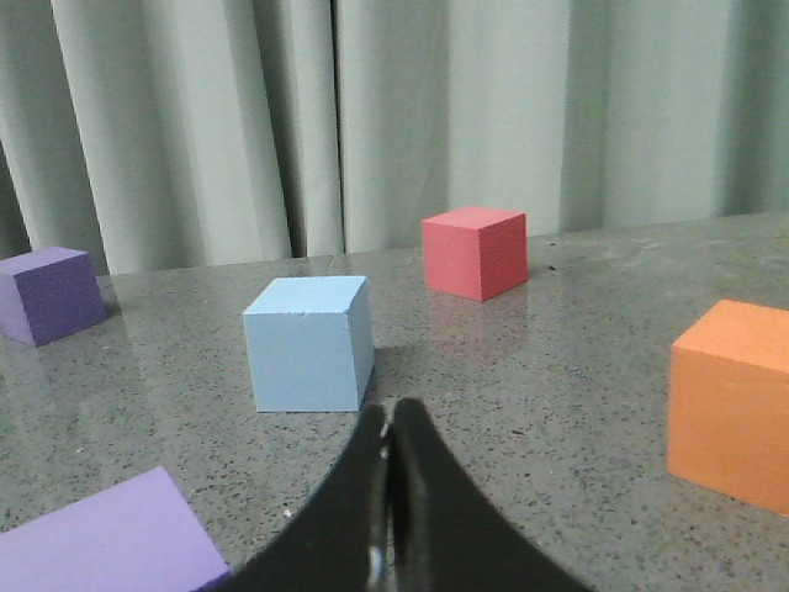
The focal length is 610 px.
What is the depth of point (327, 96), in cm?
59.8
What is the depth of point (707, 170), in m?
0.627
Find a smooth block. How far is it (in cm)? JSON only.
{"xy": [308, 332], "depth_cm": 32.6}
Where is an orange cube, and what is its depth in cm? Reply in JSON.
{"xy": [730, 360], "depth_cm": 23.1}
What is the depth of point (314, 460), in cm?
29.9
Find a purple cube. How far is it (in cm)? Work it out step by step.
Pixel: (51, 296)
Edges: (33, 252), (57, 338)
Span in pixels = √((57 − 33)² + (338 − 252)²) = 89 px
Real span ≈ 7.6 cm
Distance = focal length × real span / span in pixels = 610 × 7.6 / 89 = 52.1 cm
